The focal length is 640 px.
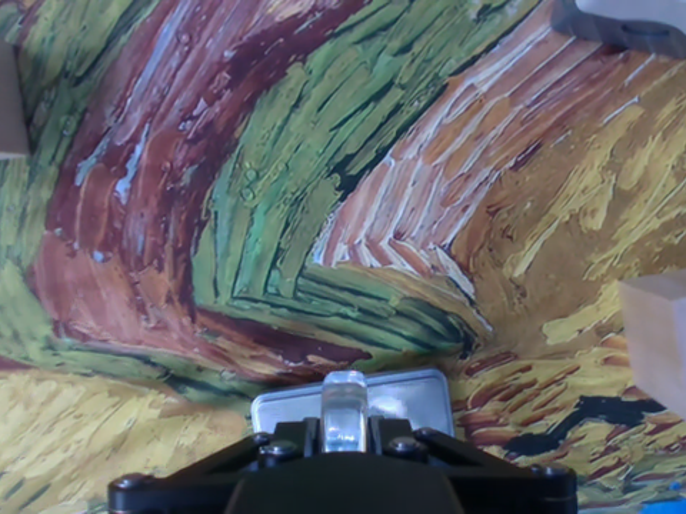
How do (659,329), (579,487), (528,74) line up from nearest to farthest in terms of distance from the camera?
(659,329) → (528,74) → (579,487)

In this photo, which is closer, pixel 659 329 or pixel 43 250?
pixel 659 329

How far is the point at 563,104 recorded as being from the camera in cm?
33.7

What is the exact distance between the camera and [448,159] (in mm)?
341

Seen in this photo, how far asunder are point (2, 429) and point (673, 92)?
0.404 m

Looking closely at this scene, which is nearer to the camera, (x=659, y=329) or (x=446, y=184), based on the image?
(x=659, y=329)

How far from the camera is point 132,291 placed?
13.83 inches

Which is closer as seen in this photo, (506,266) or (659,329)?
(659,329)

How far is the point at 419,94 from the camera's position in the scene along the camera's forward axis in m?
0.338

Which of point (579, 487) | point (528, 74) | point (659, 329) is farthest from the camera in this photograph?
point (579, 487)

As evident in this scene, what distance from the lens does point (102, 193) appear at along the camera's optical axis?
0.345 m

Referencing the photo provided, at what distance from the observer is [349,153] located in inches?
13.47

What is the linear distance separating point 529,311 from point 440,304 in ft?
0.158

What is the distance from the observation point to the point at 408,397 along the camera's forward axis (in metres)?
0.340

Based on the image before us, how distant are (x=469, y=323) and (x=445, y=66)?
0.137 metres

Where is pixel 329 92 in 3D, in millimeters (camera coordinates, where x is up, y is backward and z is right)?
(87, -338, -7)

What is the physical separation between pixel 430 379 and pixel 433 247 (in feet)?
0.230

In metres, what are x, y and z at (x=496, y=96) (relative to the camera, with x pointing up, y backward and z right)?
(0.084, -0.337, 0.081)

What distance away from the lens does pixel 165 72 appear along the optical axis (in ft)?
1.111

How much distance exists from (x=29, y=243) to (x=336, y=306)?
0.548ft

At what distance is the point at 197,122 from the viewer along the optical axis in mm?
342

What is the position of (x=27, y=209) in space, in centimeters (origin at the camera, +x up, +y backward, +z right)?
(2.5, -34.7, -16.7)

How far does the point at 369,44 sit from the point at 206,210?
122 mm
